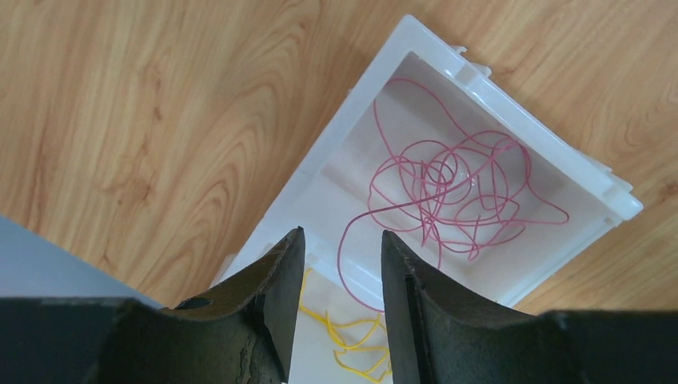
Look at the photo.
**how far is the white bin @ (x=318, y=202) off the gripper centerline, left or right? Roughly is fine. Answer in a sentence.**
Measured sideways from the fingers, the position of the white bin @ (x=318, y=202) is 19 mm left.

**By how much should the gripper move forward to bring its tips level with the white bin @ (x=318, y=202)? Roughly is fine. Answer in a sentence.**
For the fingertips to be even with the white bin @ (x=318, y=202), the arm must advance 81 mm.

